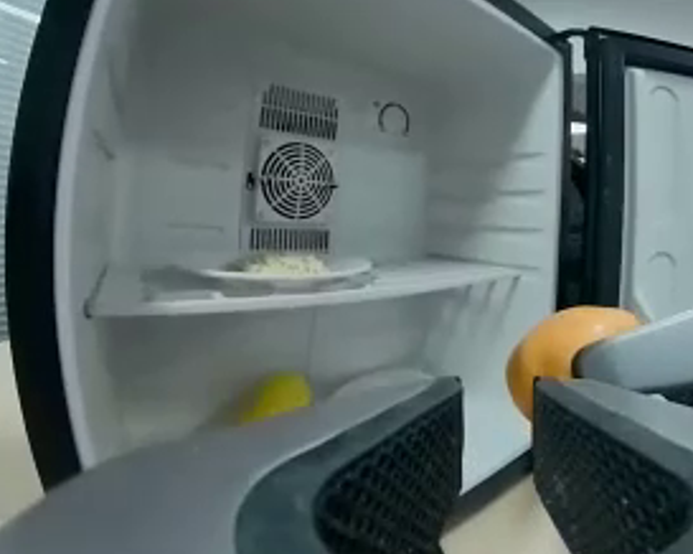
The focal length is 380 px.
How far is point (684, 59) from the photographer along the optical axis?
0.791 ft

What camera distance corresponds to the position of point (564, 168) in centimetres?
32.0

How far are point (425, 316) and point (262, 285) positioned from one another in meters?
0.292

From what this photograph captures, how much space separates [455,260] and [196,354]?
0.960ft

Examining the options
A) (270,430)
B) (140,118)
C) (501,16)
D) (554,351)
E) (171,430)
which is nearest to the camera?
(270,430)

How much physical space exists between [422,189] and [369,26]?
23.0 cm

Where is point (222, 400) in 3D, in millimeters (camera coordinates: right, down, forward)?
(-128, 124, 413)

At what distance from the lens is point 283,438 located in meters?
0.090

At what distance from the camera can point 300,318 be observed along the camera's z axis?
0.447m

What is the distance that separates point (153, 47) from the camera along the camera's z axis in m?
0.306

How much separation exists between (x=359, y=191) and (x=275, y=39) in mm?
192

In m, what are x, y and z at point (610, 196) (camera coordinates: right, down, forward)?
(0.236, -0.066, 0.287)

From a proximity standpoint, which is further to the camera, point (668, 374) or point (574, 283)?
point (574, 283)

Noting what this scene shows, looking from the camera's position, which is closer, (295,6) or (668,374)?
(668,374)

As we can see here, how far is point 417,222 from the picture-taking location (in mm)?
493

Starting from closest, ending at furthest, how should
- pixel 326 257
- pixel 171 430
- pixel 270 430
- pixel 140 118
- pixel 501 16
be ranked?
pixel 270 430 → pixel 501 16 → pixel 140 118 → pixel 171 430 → pixel 326 257

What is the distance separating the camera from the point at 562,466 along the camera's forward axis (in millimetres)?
91

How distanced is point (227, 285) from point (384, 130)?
294 millimetres

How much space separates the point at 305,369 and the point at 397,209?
8.53 inches

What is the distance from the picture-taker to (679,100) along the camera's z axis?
257 mm

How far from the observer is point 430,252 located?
49.0 cm

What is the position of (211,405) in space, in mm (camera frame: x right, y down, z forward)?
(-137, 129, 409)

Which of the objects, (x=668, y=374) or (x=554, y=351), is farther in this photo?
(x=554, y=351)
